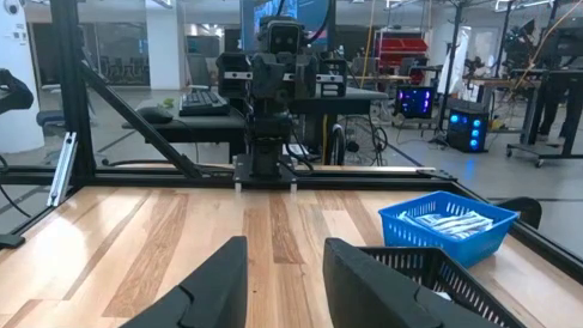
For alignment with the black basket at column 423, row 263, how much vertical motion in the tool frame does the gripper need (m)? Down by 0.17 metres
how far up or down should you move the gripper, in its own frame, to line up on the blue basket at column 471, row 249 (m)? Down by 0.17 metres
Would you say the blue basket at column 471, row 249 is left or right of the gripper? Right
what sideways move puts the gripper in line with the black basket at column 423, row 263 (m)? Right by 0.18 metres
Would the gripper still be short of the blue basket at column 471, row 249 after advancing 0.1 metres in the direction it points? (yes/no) Yes
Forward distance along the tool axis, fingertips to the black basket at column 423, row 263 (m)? About 0.27 metres
